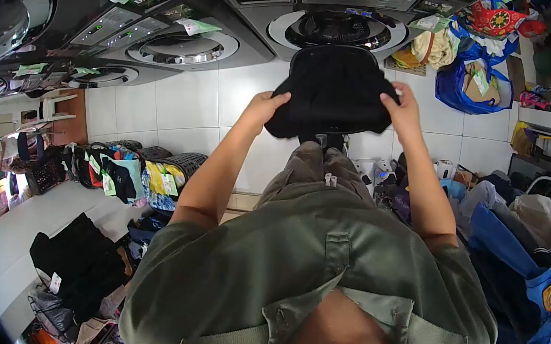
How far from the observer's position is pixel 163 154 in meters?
1.43

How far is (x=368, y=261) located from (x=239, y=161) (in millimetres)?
277

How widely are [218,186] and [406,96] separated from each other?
1.232ft

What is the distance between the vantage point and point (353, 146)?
130.5 cm

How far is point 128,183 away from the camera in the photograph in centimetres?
111.7

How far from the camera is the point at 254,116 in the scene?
1.284 ft

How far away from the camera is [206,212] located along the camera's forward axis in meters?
0.36

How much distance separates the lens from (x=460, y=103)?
881 millimetres

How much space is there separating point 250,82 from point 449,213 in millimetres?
1244

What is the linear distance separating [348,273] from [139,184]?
53.30 inches

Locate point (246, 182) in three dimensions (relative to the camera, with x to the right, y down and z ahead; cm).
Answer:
(-20.1, 7.2, 151.7)

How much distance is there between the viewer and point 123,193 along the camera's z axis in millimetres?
1134

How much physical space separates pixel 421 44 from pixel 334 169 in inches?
29.15

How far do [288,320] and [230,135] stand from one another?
0.31m

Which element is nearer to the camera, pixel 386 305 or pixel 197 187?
pixel 386 305

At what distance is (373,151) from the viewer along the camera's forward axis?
130.5 cm

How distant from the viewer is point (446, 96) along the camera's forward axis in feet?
3.25

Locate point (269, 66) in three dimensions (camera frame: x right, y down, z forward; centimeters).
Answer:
(-4.4, -62.7, 119.5)

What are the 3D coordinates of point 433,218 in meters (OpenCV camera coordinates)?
(0.268, 0.085, 0.295)
